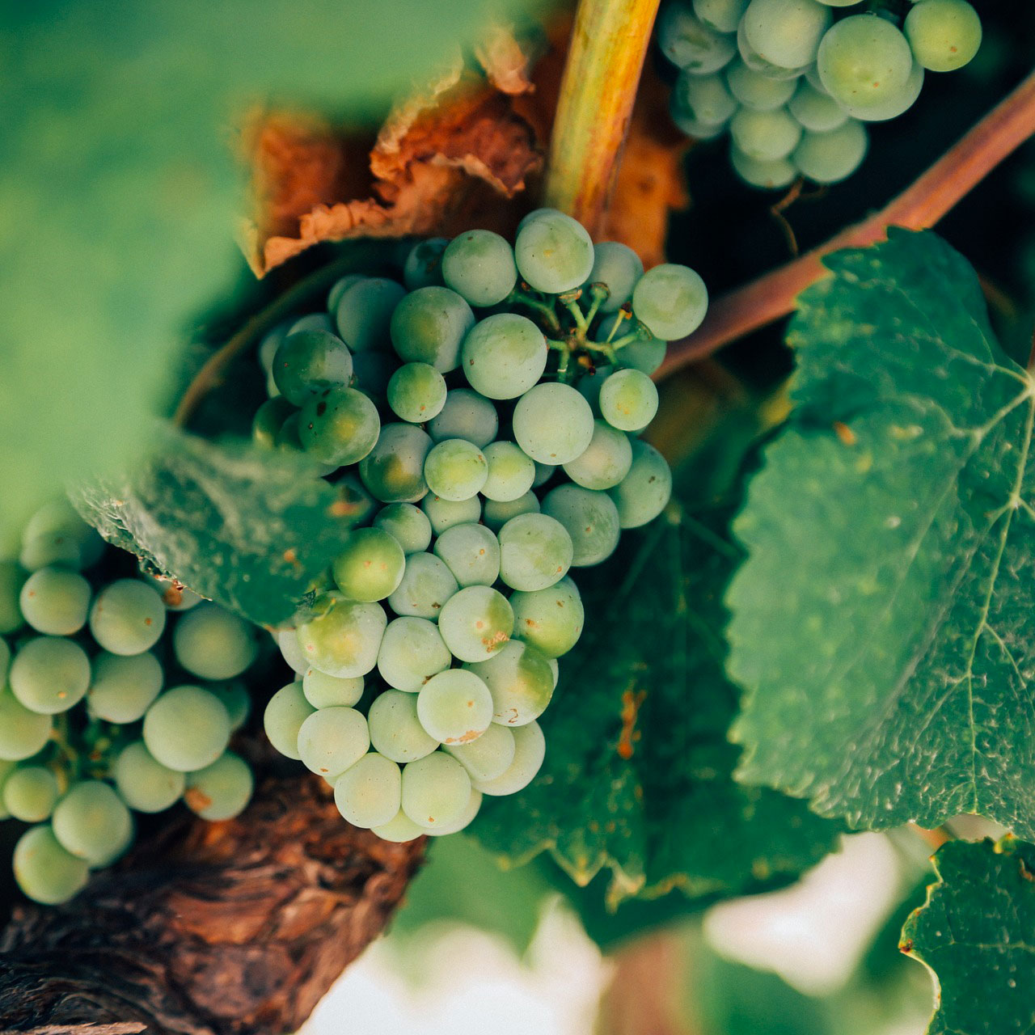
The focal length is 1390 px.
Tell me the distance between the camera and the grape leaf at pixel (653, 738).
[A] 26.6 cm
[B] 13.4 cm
A

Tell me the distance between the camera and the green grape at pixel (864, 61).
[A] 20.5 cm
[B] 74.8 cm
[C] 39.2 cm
A

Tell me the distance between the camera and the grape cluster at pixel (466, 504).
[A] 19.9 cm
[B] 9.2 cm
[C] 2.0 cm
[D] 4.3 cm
A

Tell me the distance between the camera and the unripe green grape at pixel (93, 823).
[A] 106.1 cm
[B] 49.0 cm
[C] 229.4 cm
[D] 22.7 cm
D

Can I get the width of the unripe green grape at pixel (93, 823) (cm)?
1.2 cm.

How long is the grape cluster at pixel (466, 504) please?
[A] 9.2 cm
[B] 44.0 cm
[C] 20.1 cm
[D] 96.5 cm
A

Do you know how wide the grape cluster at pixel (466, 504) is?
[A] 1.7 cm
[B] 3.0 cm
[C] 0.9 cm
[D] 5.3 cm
D

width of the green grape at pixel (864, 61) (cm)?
1.4 cm.

